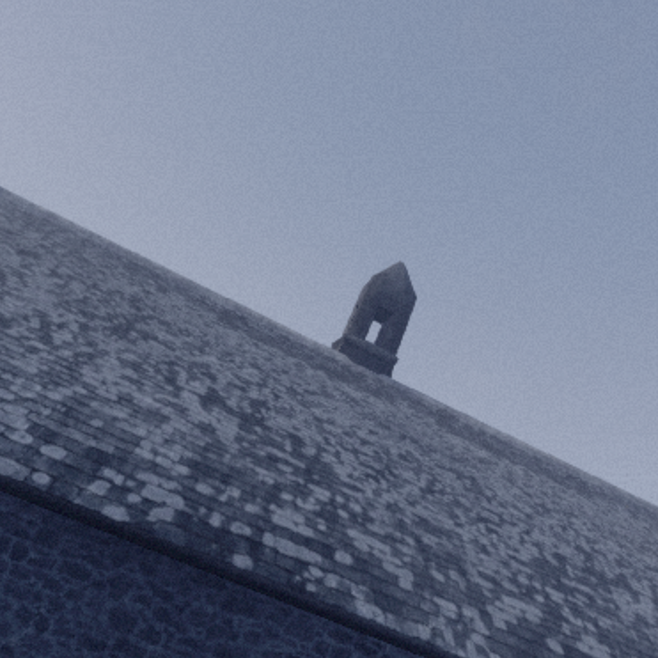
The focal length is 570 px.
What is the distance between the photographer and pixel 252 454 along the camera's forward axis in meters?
11.4

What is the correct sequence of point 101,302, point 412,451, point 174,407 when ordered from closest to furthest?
point 174,407 < point 101,302 < point 412,451

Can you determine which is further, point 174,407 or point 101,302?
point 101,302

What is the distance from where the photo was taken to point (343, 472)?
12.3 meters

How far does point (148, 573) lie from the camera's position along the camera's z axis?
869 centimetres

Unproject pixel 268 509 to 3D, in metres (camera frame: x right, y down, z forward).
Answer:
(-1.02, 3.20, 10.23)

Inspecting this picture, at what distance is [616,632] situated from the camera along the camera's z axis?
38.6ft

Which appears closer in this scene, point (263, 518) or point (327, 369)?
point (263, 518)

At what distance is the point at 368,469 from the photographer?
12958 mm

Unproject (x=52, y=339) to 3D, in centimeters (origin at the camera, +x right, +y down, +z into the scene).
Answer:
(-533, 21, 1152)

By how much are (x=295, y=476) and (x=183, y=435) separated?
7.57 feet

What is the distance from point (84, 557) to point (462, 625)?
630cm

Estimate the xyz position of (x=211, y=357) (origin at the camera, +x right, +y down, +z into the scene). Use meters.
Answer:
(-2.76, 0.69, 13.95)

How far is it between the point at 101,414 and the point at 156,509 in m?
2.24

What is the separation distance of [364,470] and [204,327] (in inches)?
223

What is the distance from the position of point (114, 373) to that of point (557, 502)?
12.4 m

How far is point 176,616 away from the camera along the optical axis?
8.63 metres

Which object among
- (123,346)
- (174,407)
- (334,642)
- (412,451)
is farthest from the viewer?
(412,451)

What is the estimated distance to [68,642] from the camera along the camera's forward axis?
27.0 ft

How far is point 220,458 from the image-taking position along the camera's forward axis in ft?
35.4

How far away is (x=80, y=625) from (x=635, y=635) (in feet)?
36.1

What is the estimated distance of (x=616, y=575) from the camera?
13.9 metres

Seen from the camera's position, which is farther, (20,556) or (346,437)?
(346,437)
